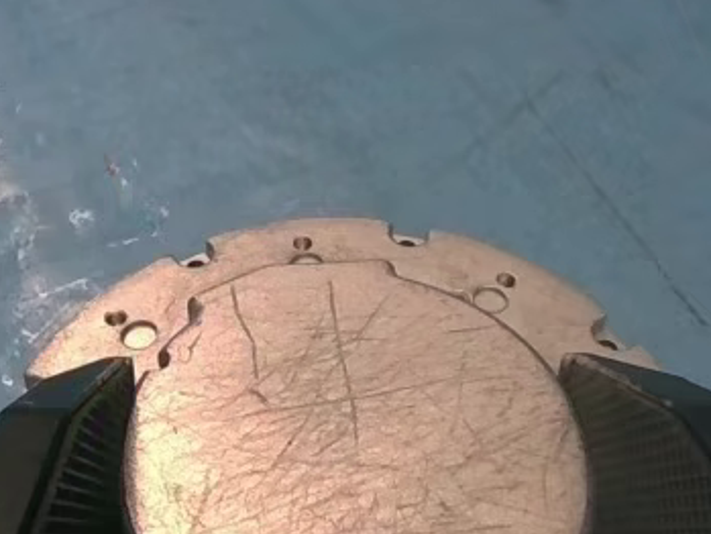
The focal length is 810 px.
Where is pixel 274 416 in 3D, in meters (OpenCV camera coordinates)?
(-0.010, 0.018, 0.096)

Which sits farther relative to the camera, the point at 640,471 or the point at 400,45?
the point at 400,45

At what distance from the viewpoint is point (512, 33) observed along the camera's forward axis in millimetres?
242

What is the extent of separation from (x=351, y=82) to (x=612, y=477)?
15.3cm

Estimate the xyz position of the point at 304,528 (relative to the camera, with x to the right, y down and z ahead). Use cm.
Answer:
(-0.5, 2.8, 8.5)

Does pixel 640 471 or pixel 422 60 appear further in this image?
pixel 422 60

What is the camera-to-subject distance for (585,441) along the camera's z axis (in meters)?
0.099

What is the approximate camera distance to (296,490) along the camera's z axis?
0.290ft

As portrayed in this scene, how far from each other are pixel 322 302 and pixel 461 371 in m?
0.021

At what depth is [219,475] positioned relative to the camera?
0.294ft

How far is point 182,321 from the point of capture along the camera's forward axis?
0.111 meters

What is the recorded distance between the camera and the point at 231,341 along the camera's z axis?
105 mm

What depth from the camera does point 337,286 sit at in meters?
0.112

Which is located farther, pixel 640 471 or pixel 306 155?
pixel 306 155

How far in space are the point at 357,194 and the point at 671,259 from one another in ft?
0.231

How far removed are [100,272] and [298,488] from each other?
0.335 feet

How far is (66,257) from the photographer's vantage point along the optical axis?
176 mm
